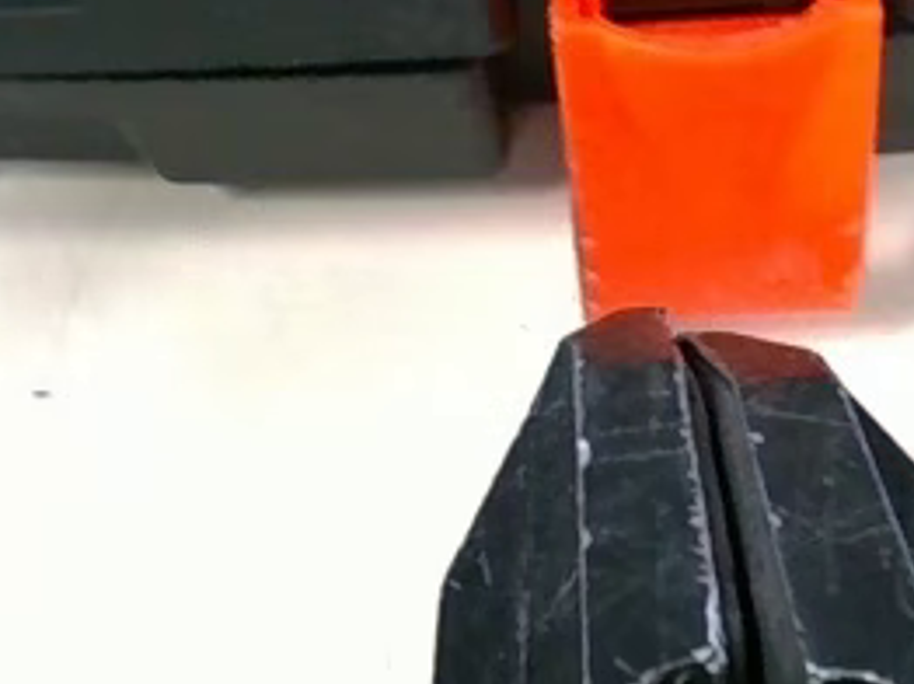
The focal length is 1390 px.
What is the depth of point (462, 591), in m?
0.076
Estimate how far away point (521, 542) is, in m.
0.077
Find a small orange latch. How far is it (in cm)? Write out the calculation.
Position in the image: (709, 144)
Endpoints: (564, 121), (881, 102)
Apparent size = √((881 − 564)² + (121 − 102)²) = 318 px
True size ≈ 2.7 cm
Depth = focal length × true size / apparent size = 1390 × 2.7 / 318 = 11.8 cm
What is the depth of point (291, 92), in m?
0.133
